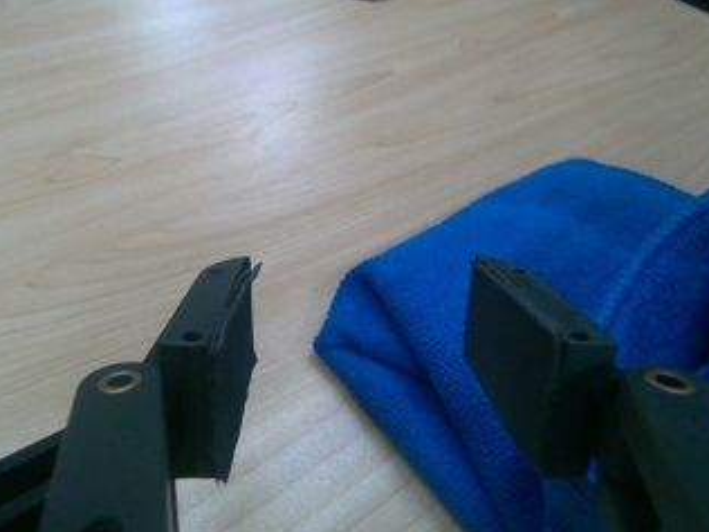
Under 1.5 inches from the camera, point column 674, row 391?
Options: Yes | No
No
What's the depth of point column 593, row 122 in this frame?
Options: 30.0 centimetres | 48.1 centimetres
30.0 centimetres
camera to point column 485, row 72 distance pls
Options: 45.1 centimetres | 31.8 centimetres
31.8 centimetres
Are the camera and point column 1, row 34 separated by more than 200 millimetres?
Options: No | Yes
Yes
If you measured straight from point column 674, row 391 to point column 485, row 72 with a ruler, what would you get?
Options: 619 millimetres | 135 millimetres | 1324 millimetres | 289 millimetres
289 millimetres
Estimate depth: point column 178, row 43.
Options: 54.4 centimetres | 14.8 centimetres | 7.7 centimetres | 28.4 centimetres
28.4 centimetres
